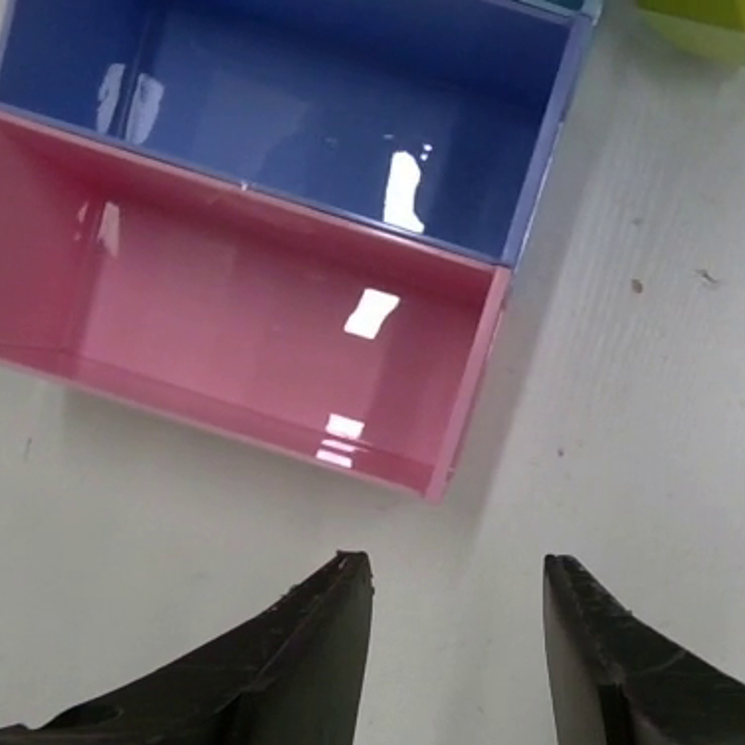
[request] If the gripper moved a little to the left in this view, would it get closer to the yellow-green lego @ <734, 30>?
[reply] no
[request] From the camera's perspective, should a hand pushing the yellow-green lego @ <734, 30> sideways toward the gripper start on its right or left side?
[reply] right
